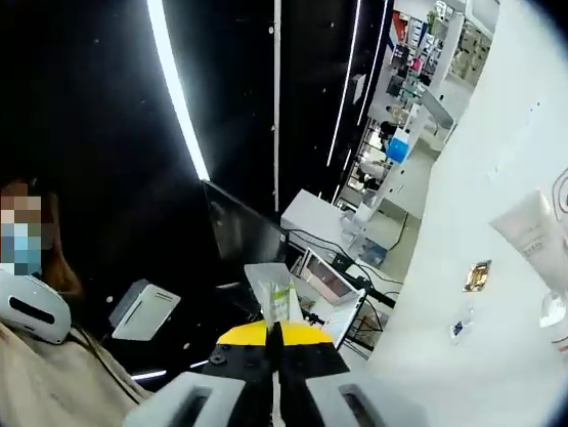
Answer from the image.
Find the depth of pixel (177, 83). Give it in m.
1.240

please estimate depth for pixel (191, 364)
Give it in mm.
3985

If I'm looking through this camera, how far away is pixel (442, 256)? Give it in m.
0.477

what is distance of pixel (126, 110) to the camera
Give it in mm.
1279

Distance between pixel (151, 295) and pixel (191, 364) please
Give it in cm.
332.3

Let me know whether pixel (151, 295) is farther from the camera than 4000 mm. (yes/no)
No.

